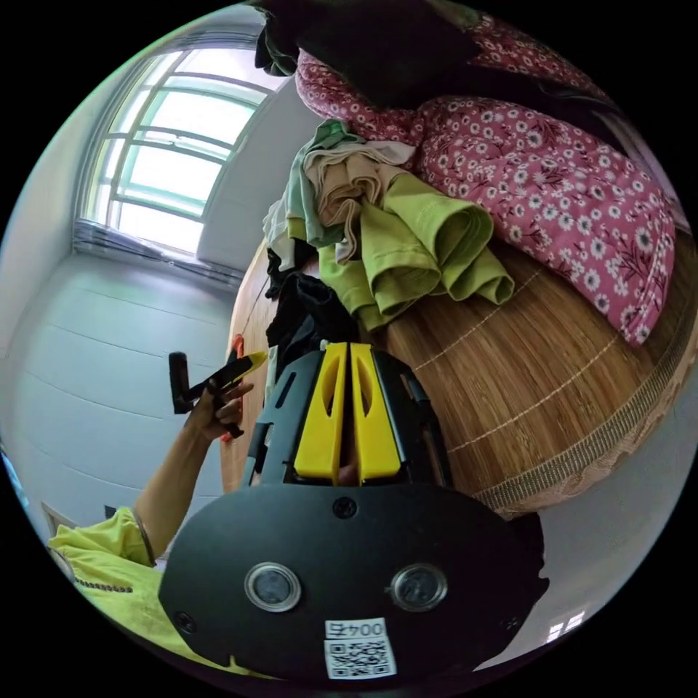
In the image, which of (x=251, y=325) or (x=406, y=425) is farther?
(x=251, y=325)

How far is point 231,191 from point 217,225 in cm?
42.6

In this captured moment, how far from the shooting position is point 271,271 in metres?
0.526

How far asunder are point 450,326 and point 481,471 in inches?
4.40

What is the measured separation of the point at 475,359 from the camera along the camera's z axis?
131 millimetres

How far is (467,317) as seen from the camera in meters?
0.143

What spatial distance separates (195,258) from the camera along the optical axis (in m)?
1.888

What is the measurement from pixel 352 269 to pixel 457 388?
6.35 inches

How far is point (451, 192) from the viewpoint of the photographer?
0.131 metres

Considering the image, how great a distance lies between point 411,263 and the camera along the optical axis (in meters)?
0.142

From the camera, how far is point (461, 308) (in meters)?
0.148

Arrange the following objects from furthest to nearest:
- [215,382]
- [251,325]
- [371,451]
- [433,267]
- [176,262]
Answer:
[176,262], [251,325], [215,382], [433,267], [371,451]

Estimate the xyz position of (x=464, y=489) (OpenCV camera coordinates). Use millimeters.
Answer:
(81, 96, 111)

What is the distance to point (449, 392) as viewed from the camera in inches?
5.53

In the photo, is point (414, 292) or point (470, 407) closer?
point (470, 407)

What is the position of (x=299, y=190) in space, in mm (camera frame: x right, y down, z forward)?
(-87, -285, 281)

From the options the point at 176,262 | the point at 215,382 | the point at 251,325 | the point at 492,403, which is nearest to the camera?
the point at 492,403

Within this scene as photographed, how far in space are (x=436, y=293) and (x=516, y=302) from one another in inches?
2.70

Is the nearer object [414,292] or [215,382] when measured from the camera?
[414,292]

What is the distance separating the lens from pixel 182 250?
5.867ft

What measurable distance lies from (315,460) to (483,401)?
118mm

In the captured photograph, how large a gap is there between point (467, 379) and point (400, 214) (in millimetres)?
149

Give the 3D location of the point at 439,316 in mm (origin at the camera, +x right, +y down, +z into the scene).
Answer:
(77, -32, 162)
